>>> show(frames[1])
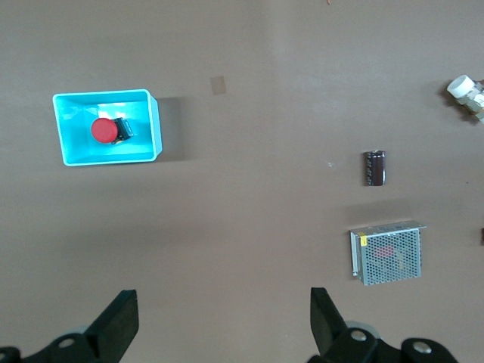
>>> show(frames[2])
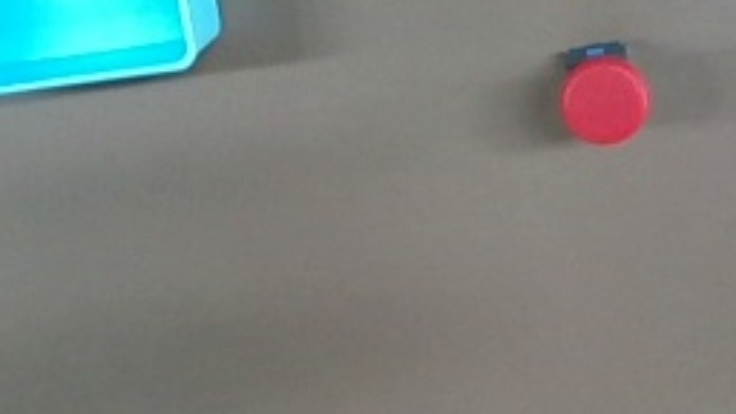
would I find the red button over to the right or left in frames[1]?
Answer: left
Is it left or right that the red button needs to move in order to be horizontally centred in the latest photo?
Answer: left
